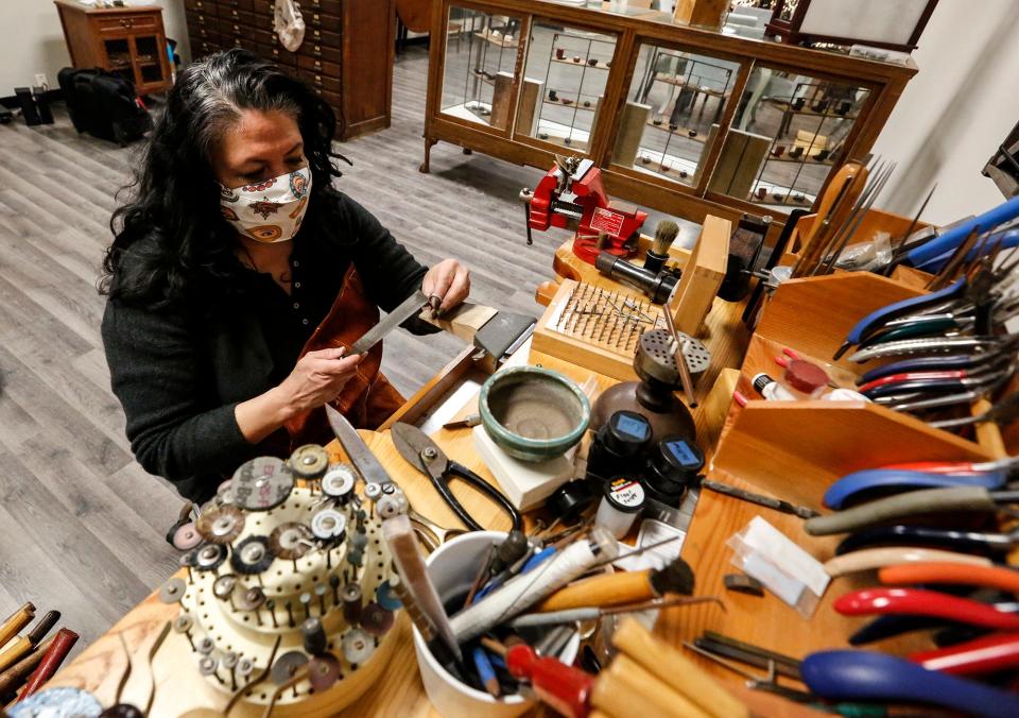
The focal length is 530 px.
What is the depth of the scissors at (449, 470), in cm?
82.8
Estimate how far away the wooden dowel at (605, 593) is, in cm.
50.2
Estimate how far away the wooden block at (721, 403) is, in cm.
101.7
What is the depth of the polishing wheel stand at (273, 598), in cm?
52.1
